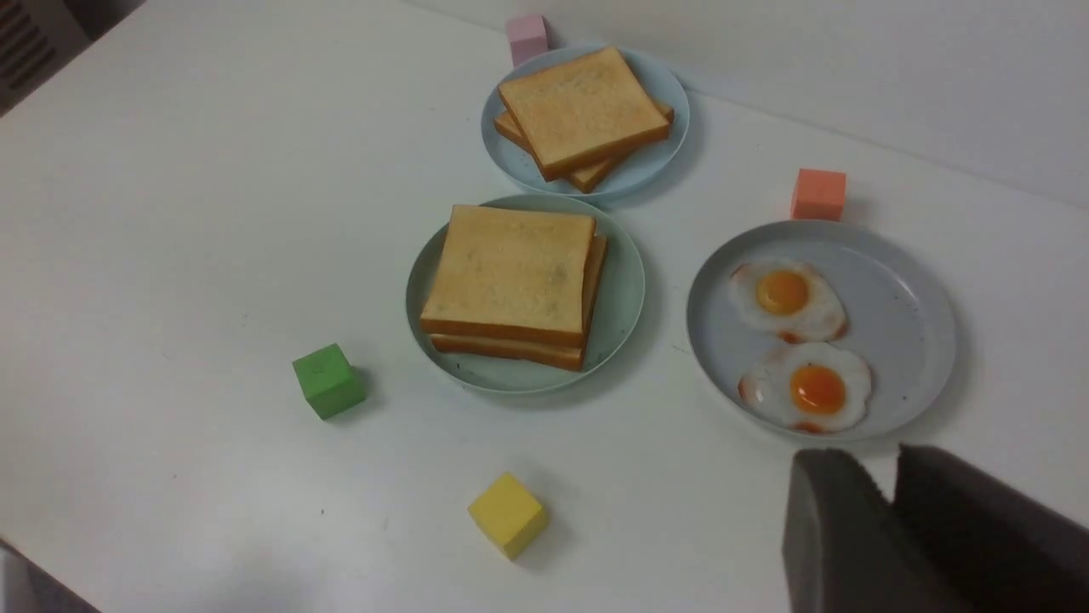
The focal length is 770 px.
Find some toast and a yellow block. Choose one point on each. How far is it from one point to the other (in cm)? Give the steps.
Toast: pixel (588, 117), depth: about 66.8 cm
Yellow block: pixel (508, 513), depth: about 48.5 cm
Gap in the image plane: about 30.2 cm
Depth gap = 66.8 - 48.5 = 18.3 cm
Straight-line distance = sqrt(gap in the image plane^2 + depth gap^2) = sqrt(30.2^2 + 18.3^2) = 35.3 cm
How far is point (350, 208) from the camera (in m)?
0.685
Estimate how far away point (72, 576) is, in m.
0.523
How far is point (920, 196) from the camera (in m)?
0.636
